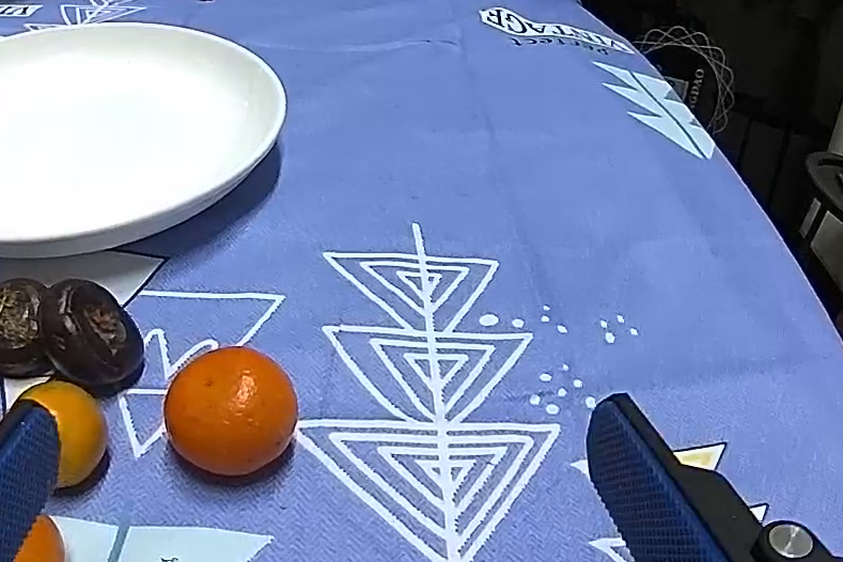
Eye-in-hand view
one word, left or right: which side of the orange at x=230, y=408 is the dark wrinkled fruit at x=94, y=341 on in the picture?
left

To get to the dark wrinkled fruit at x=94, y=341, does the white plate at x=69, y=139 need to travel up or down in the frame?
down

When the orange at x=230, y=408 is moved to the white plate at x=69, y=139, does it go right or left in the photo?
left

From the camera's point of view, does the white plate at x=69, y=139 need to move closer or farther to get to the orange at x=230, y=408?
closer

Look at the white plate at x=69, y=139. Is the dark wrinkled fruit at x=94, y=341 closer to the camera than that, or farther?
closer

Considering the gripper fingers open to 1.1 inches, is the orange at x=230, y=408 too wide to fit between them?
yes

